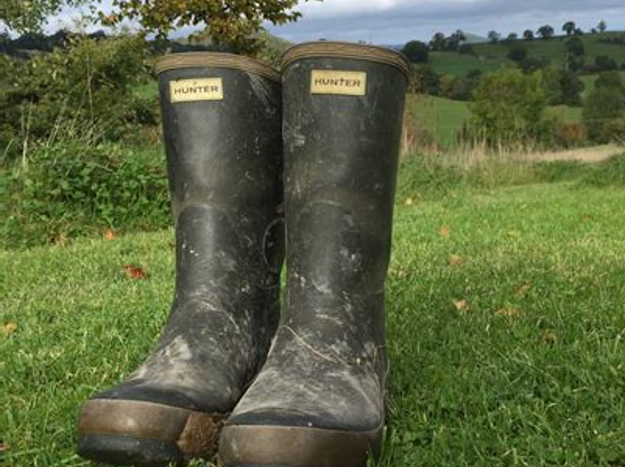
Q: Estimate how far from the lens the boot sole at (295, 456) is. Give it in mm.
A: 840 mm
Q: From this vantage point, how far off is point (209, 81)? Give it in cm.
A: 101.6 cm
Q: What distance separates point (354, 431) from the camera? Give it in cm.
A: 87.3 cm
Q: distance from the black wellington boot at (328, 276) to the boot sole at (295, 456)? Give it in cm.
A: 18.2 cm
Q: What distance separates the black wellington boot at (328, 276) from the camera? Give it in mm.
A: 970 mm
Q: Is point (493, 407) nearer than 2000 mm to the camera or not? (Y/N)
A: Y
